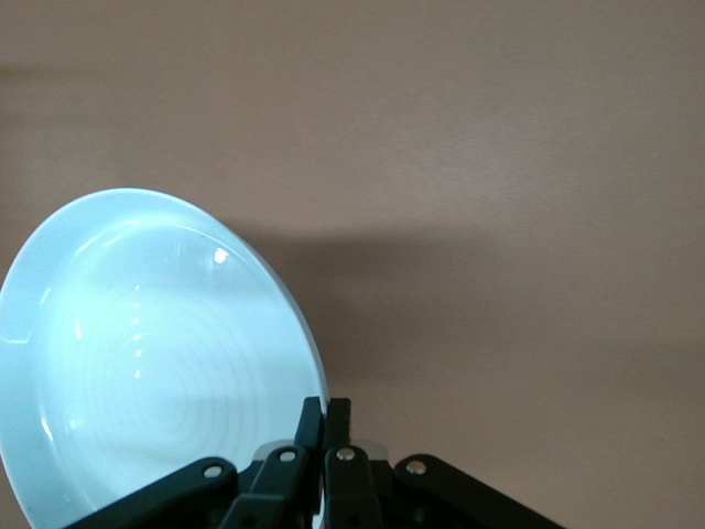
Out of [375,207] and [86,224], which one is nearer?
[86,224]

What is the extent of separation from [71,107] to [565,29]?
354 millimetres

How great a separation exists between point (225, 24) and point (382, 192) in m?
0.16

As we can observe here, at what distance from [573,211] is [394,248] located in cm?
12.5

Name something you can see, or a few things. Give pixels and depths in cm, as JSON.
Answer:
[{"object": "pale-blue plate", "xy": [144, 353], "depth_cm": 16.7}]

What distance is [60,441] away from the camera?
0.17 metres

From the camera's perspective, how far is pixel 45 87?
314mm

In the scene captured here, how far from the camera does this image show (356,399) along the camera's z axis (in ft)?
1.05

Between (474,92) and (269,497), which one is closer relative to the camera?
(269,497)

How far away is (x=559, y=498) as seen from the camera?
0.32 meters

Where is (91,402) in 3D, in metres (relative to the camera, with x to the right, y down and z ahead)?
(-0.108, 0.056, 0.173)

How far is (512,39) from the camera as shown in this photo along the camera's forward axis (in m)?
0.28

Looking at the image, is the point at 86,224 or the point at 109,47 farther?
the point at 109,47

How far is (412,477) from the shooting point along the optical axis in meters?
0.10

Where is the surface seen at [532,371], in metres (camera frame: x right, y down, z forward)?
(0.128, 0.076, 0.307)

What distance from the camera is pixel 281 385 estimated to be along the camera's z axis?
157 millimetres

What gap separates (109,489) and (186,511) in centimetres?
10.1

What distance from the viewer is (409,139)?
0.971 ft
